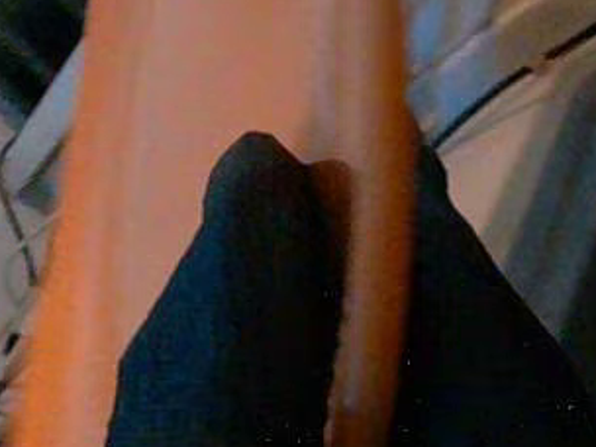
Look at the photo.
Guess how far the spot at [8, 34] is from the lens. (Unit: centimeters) 76.5 cm
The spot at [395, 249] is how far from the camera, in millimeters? 67 mm
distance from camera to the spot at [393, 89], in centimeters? 7.0 cm
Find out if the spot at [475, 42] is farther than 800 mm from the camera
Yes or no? no
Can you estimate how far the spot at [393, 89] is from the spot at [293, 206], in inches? 0.6 in
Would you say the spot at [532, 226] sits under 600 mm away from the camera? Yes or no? yes
